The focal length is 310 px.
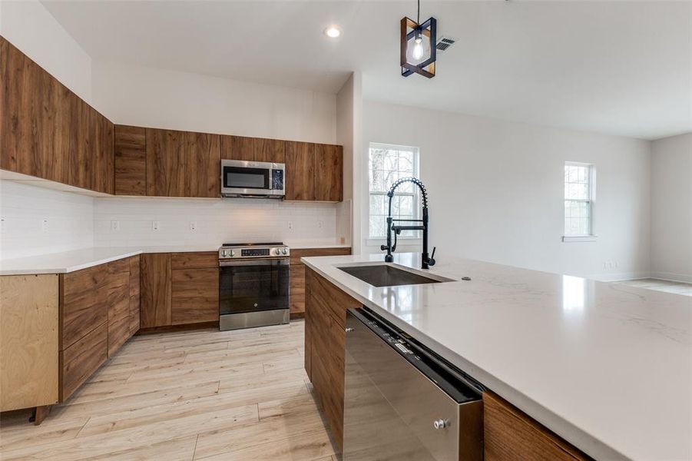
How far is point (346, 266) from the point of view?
192cm

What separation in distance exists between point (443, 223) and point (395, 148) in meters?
1.48

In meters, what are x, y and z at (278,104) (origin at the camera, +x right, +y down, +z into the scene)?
(-0.91, -1.69, 4.12)

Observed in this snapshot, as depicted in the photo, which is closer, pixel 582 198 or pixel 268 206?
pixel 268 206

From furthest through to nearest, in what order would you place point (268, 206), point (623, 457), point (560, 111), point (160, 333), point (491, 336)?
point (560, 111)
point (268, 206)
point (160, 333)
point (491, 336)
point (623, 457)

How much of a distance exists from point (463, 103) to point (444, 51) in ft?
5.46

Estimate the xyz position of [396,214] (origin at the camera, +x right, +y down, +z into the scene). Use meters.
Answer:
(0.80, -0.25, 4.86)

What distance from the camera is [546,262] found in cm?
588

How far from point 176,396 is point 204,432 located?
1.64 ft

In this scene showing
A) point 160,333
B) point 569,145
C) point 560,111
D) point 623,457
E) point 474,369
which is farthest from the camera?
point 569,145

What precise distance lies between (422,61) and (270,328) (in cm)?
299

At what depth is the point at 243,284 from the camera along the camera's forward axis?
3.43 metres

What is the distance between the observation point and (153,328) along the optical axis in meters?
3.31

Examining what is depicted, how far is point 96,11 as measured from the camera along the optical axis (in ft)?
8.76

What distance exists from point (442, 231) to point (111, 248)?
449 centimetres

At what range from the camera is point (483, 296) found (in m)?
1.11

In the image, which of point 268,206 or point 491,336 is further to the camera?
point 268,206

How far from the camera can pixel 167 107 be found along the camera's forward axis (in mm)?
3699

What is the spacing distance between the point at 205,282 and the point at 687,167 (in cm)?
908

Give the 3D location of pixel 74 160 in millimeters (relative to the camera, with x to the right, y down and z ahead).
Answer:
(-2175, -558, 2459)

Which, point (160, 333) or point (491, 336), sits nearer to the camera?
point (491, 336)

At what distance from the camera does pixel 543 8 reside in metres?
2.64

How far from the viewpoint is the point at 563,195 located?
605cm
